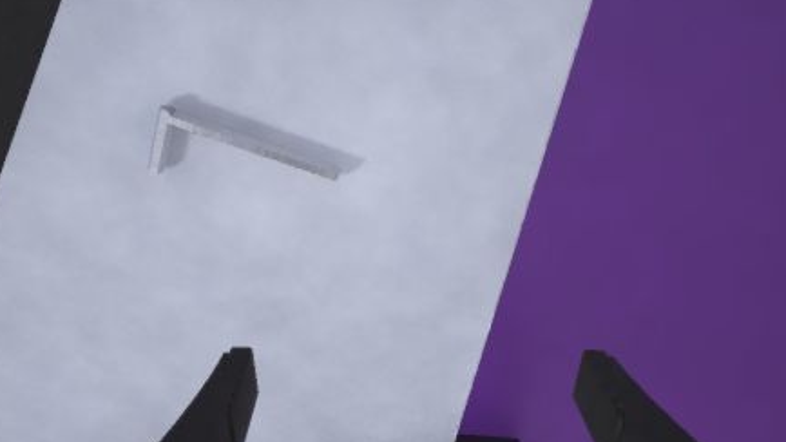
forward fingertip travel left to the hex key at (229, 138) ... 0.10 meters
forward fingertip travel left to pixel (350, 272) ... 0.11 meters
forward fingertip travel left to pixel (460, 245) ... 0.12 meters
the hex key at (229, 138) in-plane gripper correction ... 0.07 meters to the left, then 0.03 meters up
fingertip-to-pixel (350, 272) lateral offset ... 0.02 meters to the left
